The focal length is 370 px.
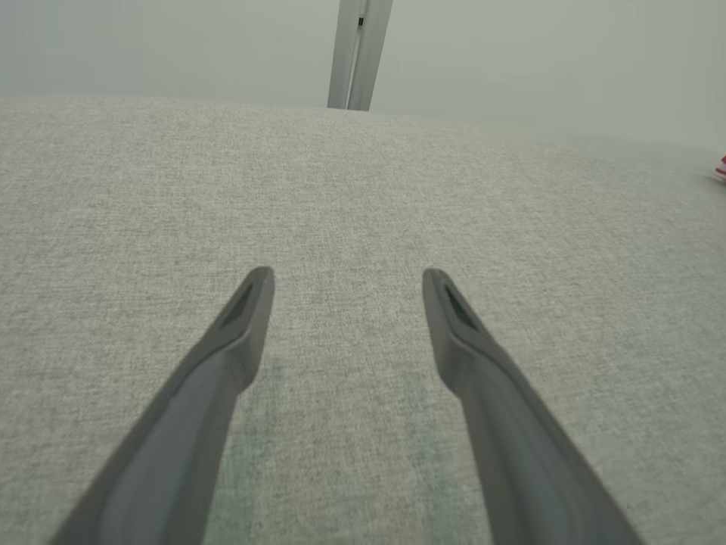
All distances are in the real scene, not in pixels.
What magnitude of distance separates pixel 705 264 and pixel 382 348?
0.733 ft

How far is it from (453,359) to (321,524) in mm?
61

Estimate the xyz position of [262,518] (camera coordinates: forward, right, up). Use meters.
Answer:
(0.097, -0.027, -0.065)

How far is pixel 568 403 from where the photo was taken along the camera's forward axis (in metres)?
0.140

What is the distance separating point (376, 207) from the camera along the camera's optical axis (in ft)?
0.658

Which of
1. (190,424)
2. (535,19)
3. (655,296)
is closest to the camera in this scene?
(190,424)

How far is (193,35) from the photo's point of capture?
1.593 feet

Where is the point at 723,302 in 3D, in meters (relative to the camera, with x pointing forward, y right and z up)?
(0.205, 0.196, -0.016)

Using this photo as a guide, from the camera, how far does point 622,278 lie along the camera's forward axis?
0.655ft

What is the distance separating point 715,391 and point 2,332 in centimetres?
27.6

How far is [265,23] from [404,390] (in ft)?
1.846

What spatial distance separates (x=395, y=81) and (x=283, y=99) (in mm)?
189

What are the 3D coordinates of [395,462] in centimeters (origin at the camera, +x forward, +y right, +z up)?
(11.4, 1.0, -5.7)

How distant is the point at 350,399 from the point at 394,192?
13.0 centimetres

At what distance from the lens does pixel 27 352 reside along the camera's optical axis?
0.360 ft

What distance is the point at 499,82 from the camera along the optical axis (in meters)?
0.645

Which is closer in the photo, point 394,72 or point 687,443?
point 687,443

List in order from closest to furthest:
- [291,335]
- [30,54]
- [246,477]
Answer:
1. [246,477]
2. [291,335]
3. [30,54]

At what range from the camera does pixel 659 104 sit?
75.6 cm

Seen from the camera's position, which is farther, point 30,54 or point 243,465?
point 30,54

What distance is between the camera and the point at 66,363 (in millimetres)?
110

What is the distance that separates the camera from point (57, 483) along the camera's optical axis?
90 mm

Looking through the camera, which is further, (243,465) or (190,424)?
(243,465)
